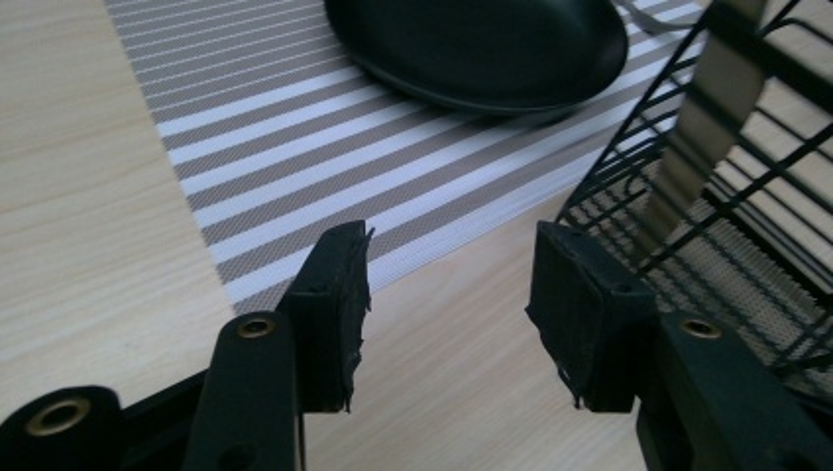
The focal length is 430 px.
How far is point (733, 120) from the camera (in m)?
0.129
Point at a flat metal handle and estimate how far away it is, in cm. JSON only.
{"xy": [700, 118], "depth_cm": 13.8}
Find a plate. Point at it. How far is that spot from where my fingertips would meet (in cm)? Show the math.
Where the fingertips would meet: at (452, 264), depth ~ 11.4 cm
Plate: at (482, 44), depth ~ 30.4 cm
Ahead = object depth - fingertip depth = 30.4 - 11.4 = 19.0 cm
Right of the fingertips ~ 3.7 cm
Down from the fingertips ~ -14.5 cm
Total distance = sqrt(ahead**2 + right**2 + down**2) = sqrt(19.0**2 + 3.7**2 + (-14.5)**2) = 24.2 cm
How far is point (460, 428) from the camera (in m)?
0.175
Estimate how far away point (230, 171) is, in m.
0.230
